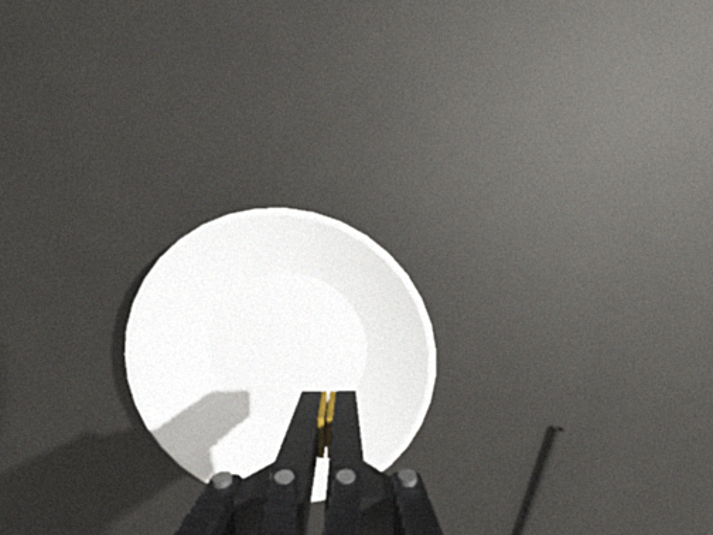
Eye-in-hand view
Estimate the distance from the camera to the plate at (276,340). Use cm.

21.6 centimeters

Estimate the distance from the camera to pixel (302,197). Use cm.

20.8 centimeters

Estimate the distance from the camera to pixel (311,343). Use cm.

21.6 centimeters

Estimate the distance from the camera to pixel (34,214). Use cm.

21.1 centimeters

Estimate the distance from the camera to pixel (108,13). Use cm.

19.5 centimeters

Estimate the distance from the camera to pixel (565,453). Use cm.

22.9 centimeters

